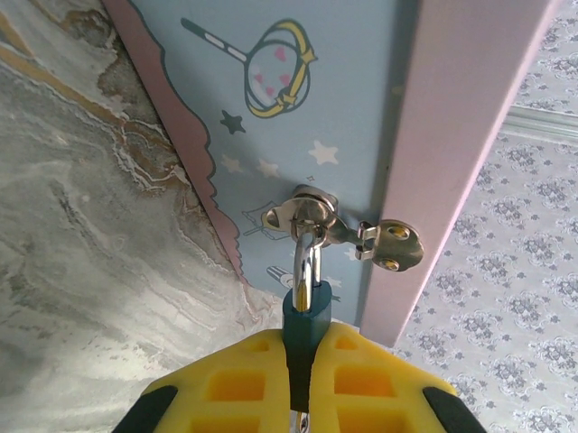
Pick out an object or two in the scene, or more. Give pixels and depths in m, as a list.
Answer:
- small blue padlock [305,325]: 0.079 m
- cartoon tin [343,108]: 0.064 m

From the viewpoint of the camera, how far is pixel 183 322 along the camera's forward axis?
134 mm

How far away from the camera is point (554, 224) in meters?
0.66

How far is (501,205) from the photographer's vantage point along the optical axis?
68.7cm

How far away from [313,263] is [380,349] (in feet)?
0.08

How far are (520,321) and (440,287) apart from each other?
0.471 feet

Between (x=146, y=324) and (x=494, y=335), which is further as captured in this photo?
(x=494, y=335)

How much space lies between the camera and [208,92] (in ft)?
0.24

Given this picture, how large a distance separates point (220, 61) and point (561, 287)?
0.76 metres

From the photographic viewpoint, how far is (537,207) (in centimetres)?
67.0

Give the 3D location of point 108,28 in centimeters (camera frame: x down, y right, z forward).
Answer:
(-3.9, -3.8, 7.2)

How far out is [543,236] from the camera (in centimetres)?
65.4

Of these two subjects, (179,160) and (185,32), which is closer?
(185,32)

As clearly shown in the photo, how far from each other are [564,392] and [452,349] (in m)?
0.18

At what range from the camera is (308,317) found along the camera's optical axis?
78mm

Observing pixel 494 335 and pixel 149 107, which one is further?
pixel 494 335

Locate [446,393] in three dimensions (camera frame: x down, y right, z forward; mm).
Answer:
(30, 26, 60)

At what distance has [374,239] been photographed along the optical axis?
86mm
